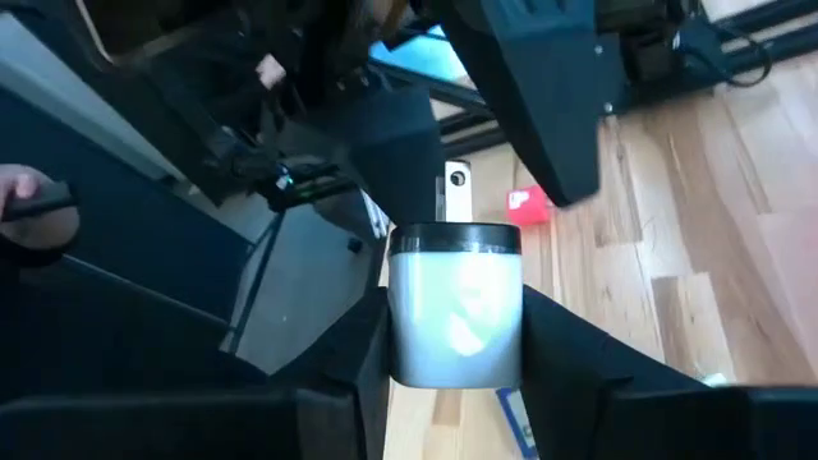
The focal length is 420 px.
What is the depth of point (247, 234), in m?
2.499
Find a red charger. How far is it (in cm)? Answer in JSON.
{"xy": [529, 205], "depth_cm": 44.9}
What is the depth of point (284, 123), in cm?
15.7
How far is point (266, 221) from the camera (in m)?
2.476
